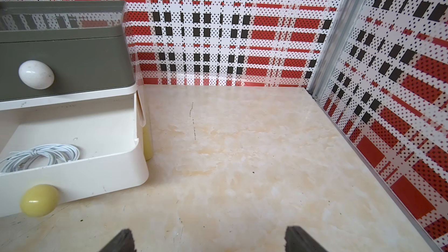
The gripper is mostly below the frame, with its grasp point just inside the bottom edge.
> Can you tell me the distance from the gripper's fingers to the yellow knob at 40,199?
18.1 centimeters
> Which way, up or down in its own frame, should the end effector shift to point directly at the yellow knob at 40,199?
down
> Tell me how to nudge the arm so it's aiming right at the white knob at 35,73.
left by 19.0 centimeters / up by 5.9 centimeters
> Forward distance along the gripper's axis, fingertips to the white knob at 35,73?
14.0 centimeters
